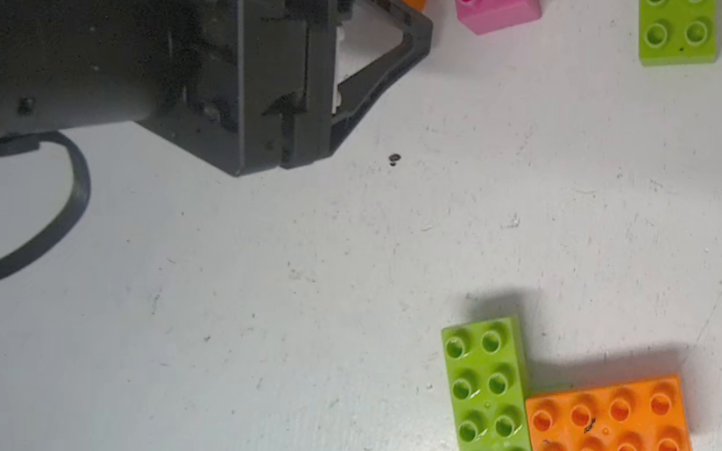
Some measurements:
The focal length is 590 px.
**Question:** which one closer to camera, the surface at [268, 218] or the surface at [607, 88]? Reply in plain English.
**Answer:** The surface at [607, 88], I think.

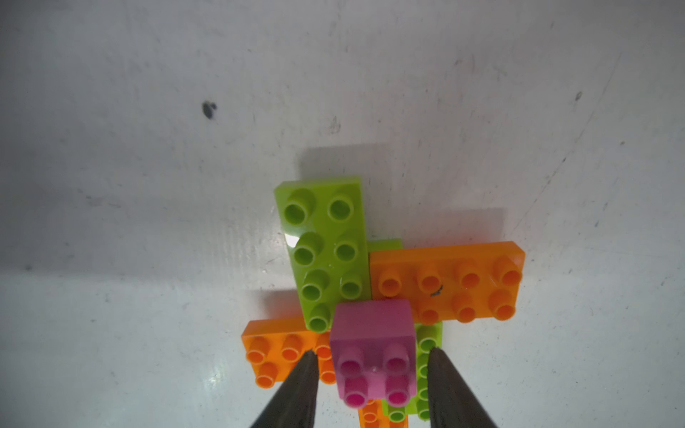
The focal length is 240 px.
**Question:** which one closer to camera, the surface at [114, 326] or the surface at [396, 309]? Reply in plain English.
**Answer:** The surface at [396, 309], I think.

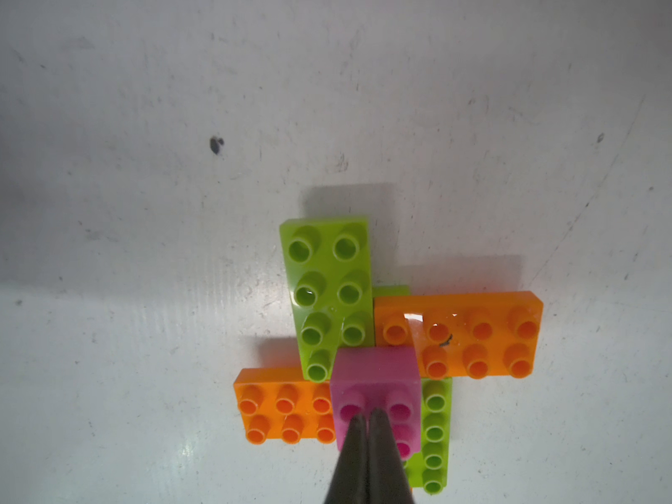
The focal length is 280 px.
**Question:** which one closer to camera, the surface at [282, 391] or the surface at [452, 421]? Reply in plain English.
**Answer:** The surface at [282, 391], I think.

